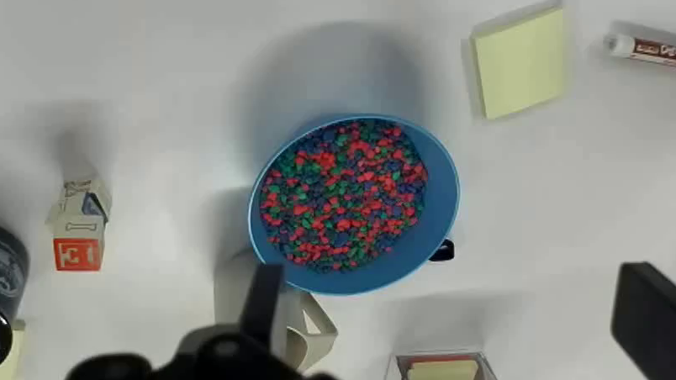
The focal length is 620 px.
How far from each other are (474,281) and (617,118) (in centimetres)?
21.9

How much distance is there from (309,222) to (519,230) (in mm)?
236

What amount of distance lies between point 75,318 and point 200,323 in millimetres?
118

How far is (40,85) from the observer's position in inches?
18.27

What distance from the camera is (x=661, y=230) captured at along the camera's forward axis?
0.677m

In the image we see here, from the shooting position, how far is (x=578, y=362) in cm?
78.2

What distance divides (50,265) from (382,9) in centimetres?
36.3

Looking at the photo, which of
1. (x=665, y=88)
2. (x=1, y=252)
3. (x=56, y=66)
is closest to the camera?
(x=56, y=66)

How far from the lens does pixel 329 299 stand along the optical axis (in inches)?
25.20

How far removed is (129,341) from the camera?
0.616m

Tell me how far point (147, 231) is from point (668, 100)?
19.57 inches

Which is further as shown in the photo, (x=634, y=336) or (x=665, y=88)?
(x=665, y=88)

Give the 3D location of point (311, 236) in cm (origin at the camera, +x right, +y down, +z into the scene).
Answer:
(-2.3, 4.1, 54.0)

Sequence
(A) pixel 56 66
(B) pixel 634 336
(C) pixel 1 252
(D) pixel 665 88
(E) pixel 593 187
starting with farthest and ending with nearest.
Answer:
(E) pixel 593 187, (D) pixel 665 88, (C) pixel 1 252, (A) pixel 56 66, (B) pixel 634 336

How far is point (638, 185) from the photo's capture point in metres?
0.635

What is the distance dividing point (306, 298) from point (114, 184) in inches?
8.01

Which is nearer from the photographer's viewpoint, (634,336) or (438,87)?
(634,336)

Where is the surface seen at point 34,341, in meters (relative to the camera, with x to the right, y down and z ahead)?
(-0.292, 0.147, 0.593)

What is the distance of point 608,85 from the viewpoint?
561 mm

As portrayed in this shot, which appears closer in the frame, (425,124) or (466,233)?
(425,124)

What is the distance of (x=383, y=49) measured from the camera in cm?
50.1

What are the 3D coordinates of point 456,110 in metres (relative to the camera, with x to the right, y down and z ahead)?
(0.104, -0.070, 0.545)

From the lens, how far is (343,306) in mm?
649
